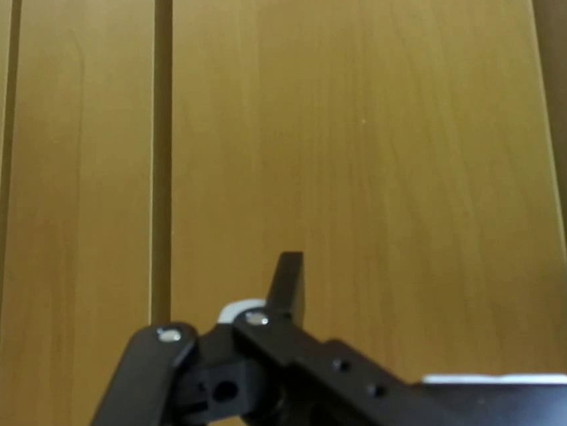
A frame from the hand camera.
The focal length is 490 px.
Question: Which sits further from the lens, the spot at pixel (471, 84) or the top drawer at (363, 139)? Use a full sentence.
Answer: Of the top drawer at (363, 139) and the spot at pixel (471, 84), the one sitting further away is the top drawer at (363, 139).

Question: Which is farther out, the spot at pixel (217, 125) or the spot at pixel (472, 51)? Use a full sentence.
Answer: Between the spot at pixel (217, 125) and the spot at pixel (472, 51), the object deeper in the scene is the spot at pixel (217, 125).

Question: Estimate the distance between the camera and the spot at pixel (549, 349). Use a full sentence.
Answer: The camera sees the spot at pixel (549, 349) at a depth of 14.5 cm.

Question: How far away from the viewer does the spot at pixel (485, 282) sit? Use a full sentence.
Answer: From where the picture was taken, the spot at pixel (485, 282) is about 16.2 cm away.

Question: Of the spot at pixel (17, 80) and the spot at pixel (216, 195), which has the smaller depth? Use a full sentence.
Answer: The nearer to the camera, of the spot at pixel (17, 80) and the spot at pixel (216, 195), is the spot at pixel (216, 195).

